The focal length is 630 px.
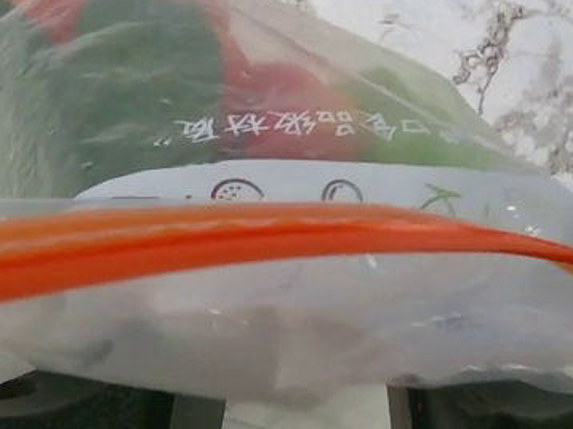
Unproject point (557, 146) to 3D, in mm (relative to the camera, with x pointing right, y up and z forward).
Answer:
(162, 40, 360)

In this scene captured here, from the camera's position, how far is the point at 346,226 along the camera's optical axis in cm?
6.6

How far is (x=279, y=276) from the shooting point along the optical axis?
68mm

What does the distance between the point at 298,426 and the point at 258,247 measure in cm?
20.0

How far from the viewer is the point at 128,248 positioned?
62 mm

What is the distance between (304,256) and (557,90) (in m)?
0.363

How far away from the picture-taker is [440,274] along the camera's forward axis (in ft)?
0.224

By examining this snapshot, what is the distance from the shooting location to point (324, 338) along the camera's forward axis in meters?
0.073

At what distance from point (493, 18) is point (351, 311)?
0.358m

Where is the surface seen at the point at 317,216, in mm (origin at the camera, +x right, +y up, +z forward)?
(3, 0, 67)

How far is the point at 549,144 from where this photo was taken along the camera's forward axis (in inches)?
14.07

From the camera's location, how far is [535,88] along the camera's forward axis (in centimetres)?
37.0

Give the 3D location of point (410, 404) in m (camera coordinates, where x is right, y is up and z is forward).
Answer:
(0.021, -0.031, 0.103)

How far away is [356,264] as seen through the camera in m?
0.068

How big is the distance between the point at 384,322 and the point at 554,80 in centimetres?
36.0

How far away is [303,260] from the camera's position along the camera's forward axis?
68mm
